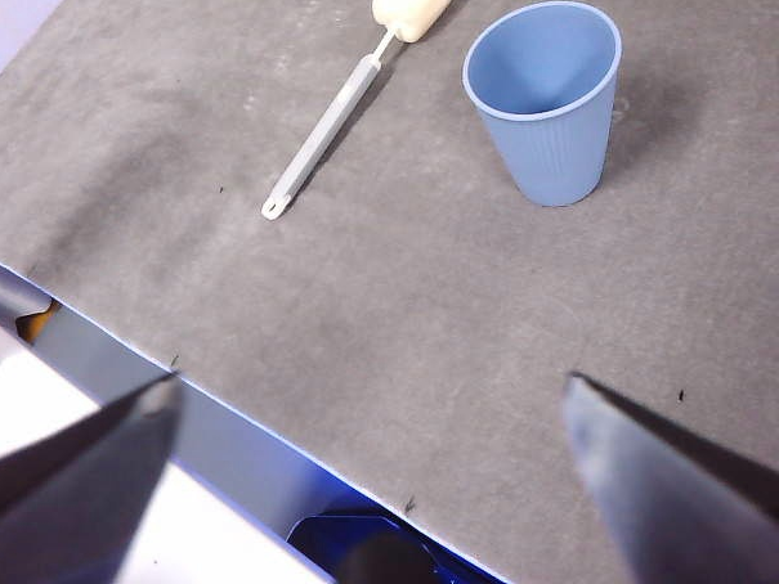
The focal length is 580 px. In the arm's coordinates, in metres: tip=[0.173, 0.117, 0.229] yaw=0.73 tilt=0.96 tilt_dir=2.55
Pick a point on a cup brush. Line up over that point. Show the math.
Cup brush: at (354, 82)
Going straight down, the gripper lands at: (506, 528)
Error right in the picture ≈ -0.087 m
Error up in the picture ≈ 0.348 m
Picture right, in the arm's axes = (cos(yaw), sin(yaw)) = (cos(0.73), sin(0.73)) = (0.745, 0.667)
Picture up, in the arm's axes = (-sin(yaw), cos(yaw)) = (-0.667, 0.745)
Move = error right · picture right + error up · picture up = -0.087 · (0.745, 0.667) + 0.348 · (-0.667, 0.745) = (-0.297, 0.201) m
Target = tip + move = (0.173, 0.117) + (-0.297, 0.201) = (-0.124, 0.318) m
Distance to move = √((-0.297)² + 0.201²) = 0.359 m
Already lined up (within 0.02 m)? 0.359 ≥ 0.02, so no
